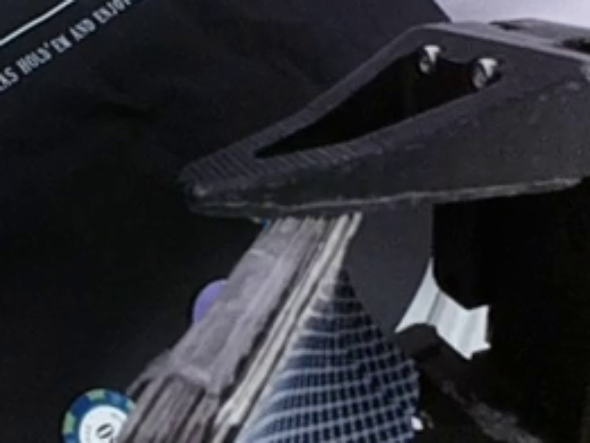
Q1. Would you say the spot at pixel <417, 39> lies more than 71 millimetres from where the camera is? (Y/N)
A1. Y

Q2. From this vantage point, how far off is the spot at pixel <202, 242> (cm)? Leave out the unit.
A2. 37.2

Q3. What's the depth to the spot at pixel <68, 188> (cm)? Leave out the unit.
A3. 32.9

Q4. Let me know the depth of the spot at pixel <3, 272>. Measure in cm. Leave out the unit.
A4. 29.0

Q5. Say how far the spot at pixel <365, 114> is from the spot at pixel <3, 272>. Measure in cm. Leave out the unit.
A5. 18.6

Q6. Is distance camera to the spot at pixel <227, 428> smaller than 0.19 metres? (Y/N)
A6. Y

